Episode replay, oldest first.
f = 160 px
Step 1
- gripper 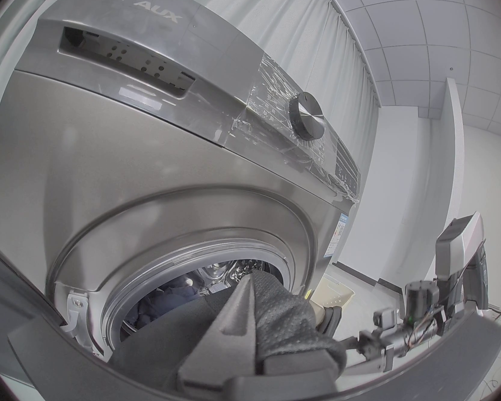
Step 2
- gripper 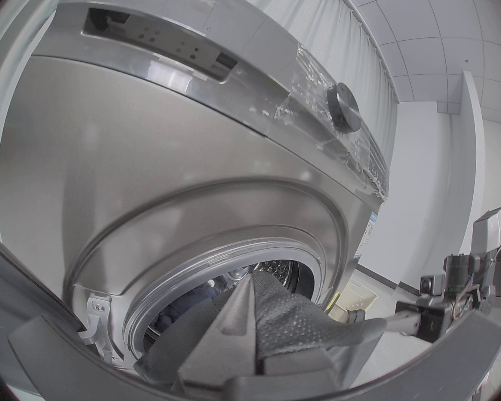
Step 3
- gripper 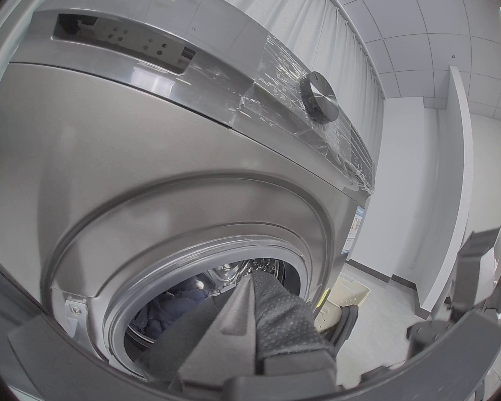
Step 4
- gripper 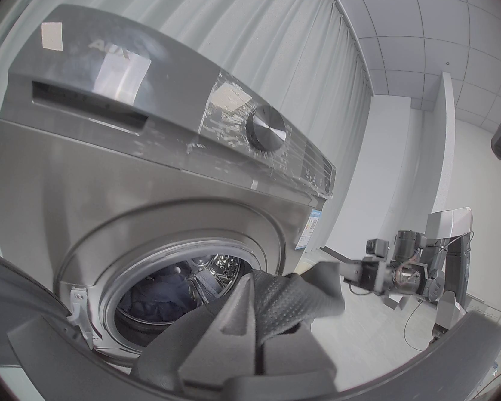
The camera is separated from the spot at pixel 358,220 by 2.10 m.
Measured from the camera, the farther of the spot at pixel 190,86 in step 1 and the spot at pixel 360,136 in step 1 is the spot at pixel 360,136 in step 1.
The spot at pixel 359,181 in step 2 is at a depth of 0.21 m.
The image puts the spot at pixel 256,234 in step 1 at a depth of 0.20 m.
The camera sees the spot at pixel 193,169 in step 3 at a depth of 0.11 m.
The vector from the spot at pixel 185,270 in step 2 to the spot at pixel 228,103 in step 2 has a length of 0.14 m.
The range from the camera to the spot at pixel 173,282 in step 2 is 0.12 m.
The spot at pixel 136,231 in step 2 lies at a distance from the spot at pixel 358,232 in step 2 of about 0.34 m.
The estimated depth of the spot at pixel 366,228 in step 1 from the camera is 2.02 m.
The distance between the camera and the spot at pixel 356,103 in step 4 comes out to 1.62 m.
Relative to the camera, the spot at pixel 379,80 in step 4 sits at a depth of 1.65 m.
